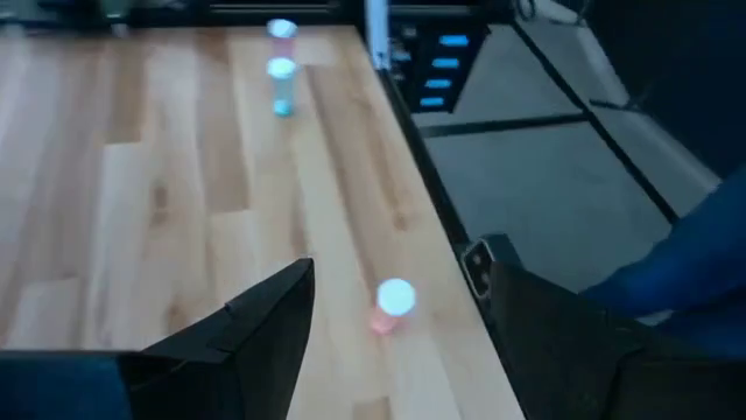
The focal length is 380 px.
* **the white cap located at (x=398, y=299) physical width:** 0.028 metres
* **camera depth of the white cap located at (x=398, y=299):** 0.274 metres
